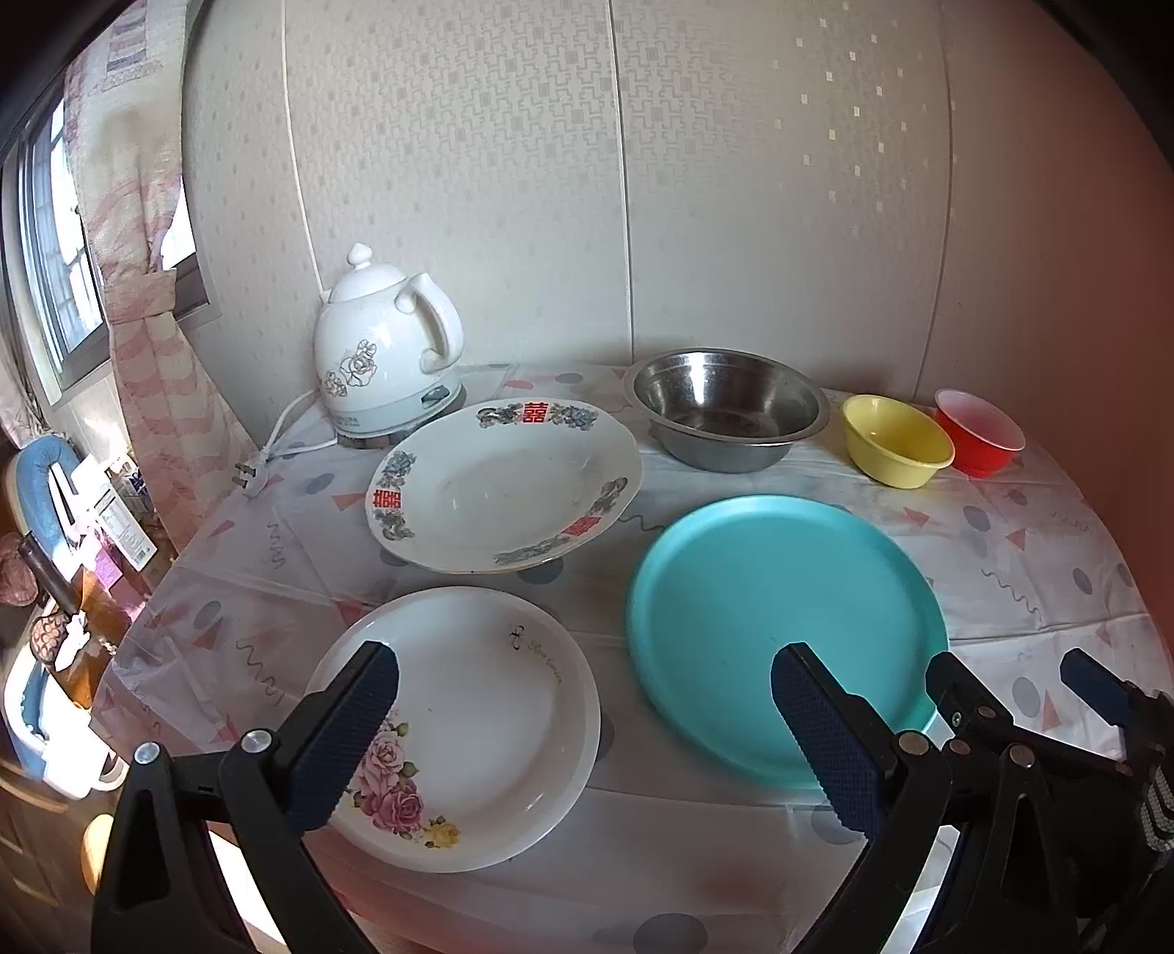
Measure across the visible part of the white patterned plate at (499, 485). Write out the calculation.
Actual size ≈ 19.4 cm
Edges: (368, 521), (638, 449)
Apparent size = √((638 − 368)² + (521 − 449)²) = 279 px
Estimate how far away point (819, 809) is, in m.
0.16
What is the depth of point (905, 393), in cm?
47.8
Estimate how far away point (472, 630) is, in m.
0.24
